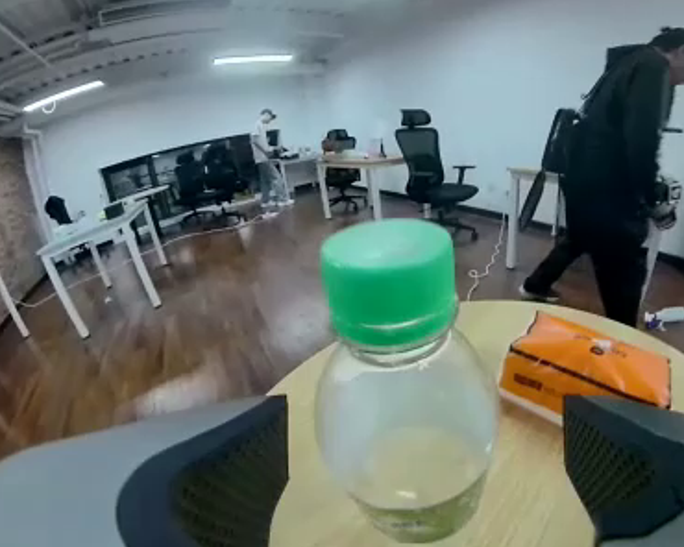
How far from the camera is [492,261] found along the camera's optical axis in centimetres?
196.6

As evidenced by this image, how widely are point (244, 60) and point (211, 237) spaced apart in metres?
2.70

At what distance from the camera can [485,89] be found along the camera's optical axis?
227.0 centimetres

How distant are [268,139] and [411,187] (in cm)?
421.5

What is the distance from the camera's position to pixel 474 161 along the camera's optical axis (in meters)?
2.77

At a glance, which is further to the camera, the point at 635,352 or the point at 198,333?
the point at 198,333

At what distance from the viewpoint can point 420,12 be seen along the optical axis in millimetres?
2520

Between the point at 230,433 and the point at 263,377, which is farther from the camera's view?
the point at 263,377

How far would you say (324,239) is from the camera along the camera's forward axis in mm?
3057

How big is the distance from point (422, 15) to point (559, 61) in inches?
74.36

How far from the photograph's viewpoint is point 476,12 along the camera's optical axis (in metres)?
1.95

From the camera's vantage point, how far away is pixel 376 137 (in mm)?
2723

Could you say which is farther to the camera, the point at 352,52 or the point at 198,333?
the point at 352,52

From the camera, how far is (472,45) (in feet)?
7.12

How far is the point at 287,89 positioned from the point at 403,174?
3.25m

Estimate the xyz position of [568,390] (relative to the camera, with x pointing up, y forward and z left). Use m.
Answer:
(-0.105, 0.173, -0.181)

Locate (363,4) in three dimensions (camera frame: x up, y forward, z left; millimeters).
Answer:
(3899, 3168, -7)
